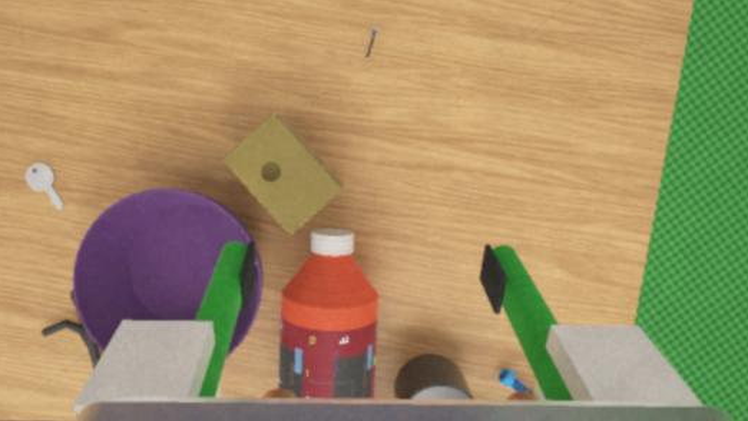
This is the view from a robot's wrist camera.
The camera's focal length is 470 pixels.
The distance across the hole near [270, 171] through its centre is 1.4 cm.
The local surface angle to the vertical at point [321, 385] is 87 deg.
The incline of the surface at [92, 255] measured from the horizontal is 78 deg.
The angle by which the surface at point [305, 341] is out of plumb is 67 deg.
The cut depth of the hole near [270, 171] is 0.6 cm.
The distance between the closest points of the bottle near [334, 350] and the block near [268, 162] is 0.8 cm.
